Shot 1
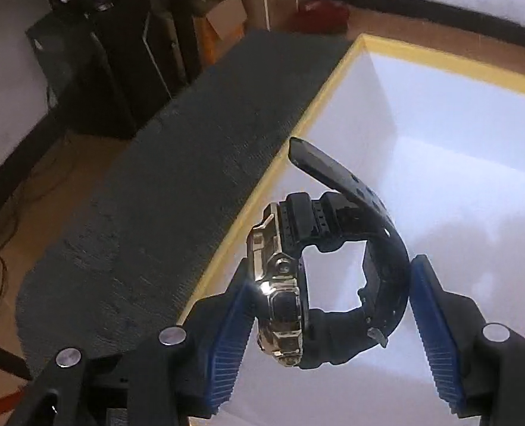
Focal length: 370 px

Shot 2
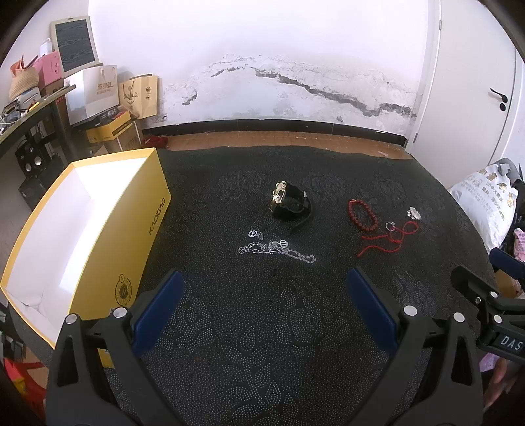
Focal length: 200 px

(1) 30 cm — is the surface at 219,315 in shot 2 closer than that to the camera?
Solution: Yes.
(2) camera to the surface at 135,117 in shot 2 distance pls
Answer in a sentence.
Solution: Relative to the camera, the surface at 135,117 in shot 2 sits at a depth of 115.7 cm.
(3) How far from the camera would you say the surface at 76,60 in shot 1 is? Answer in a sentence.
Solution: The distance from the camera to the surface at 76,60 in shot 1 is 85.1 cm.
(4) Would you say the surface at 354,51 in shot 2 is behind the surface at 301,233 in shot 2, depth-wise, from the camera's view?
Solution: Yes.
